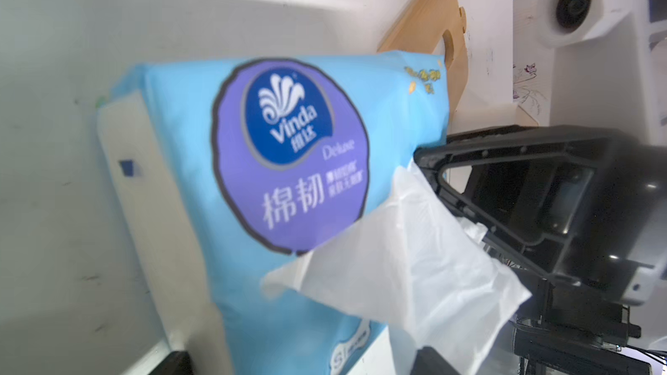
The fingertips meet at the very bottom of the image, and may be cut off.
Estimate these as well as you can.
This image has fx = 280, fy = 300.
The lateral move that lines the hand up with the blue pack at (255,154) is 0.5 inches to the left.
The gripper's vertical error to the blue pack at (255,154), expressed in its own frame, is 2.7 inches up.
